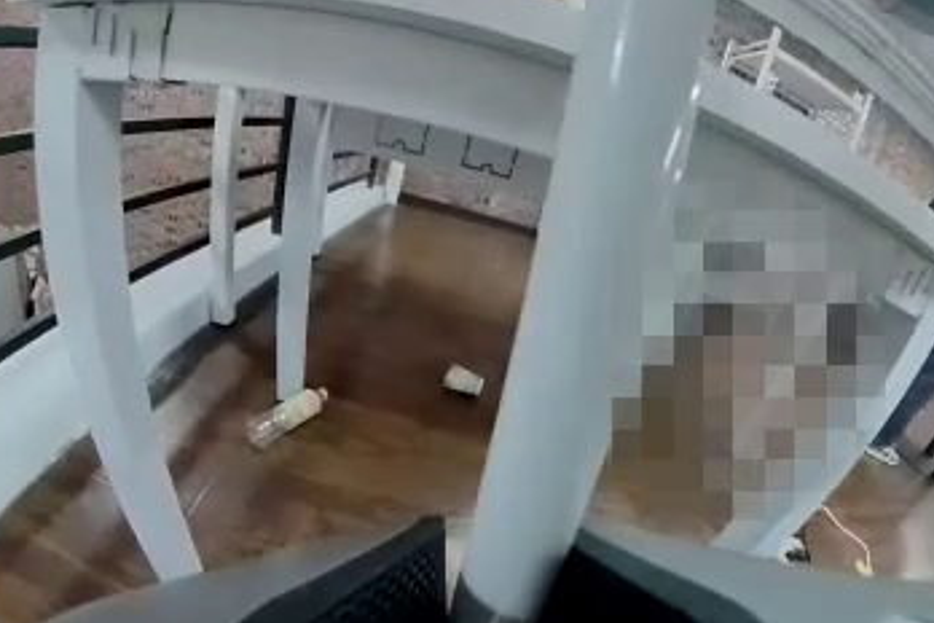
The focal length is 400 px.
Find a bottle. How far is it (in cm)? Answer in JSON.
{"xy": [288, 414], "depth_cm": 84.8}
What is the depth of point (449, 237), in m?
2.62
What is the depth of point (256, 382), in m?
0.97
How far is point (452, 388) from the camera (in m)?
1.18
